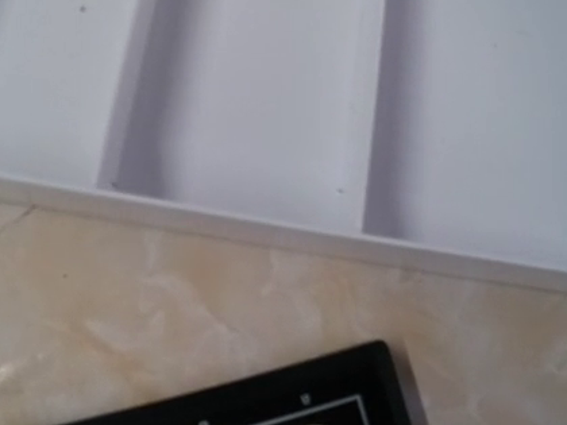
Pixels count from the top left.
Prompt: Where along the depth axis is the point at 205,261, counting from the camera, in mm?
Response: 230

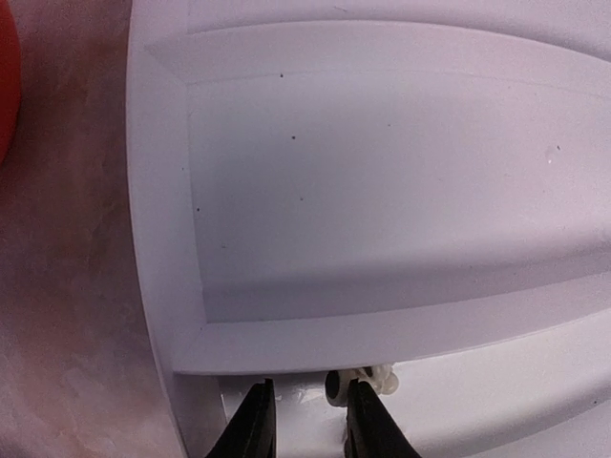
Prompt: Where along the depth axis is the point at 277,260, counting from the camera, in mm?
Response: 104

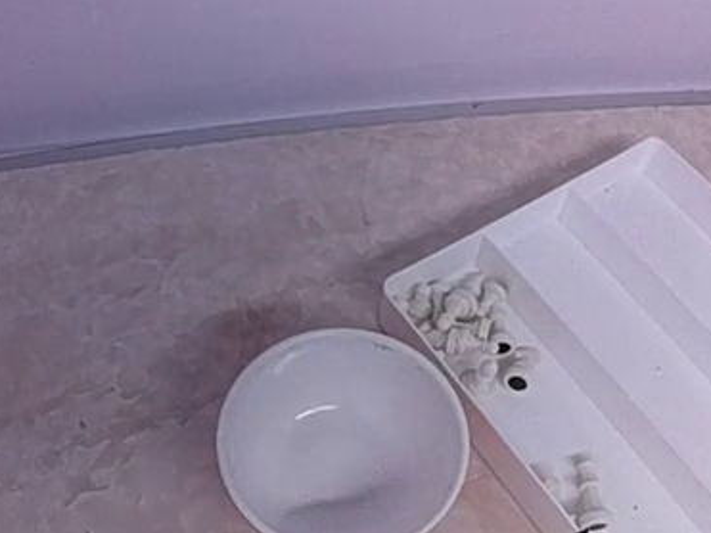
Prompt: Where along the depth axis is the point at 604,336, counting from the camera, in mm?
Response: 413

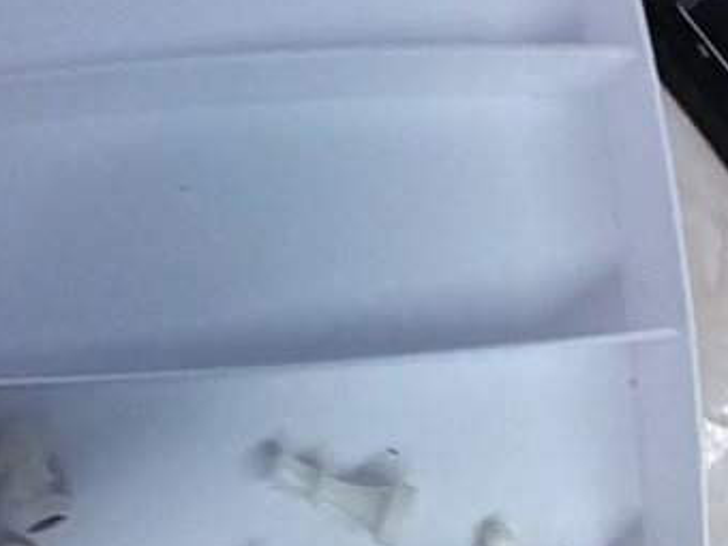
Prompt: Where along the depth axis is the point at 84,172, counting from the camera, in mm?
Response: 212

